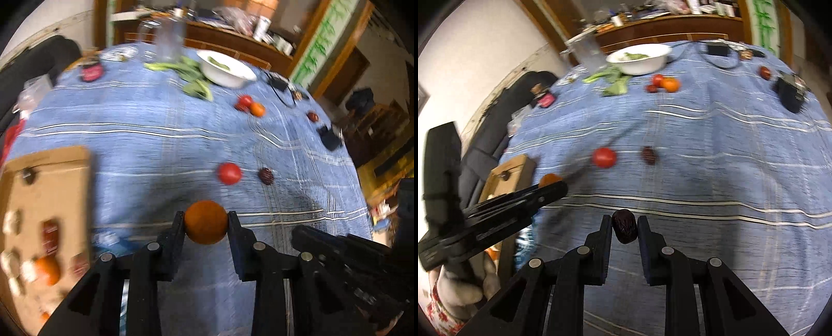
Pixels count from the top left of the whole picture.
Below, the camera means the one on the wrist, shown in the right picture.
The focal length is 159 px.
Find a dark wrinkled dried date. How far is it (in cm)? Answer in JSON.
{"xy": [625, 230], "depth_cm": 10.7}
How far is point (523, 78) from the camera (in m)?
0.952
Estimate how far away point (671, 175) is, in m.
0.182
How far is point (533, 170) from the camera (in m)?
0.300
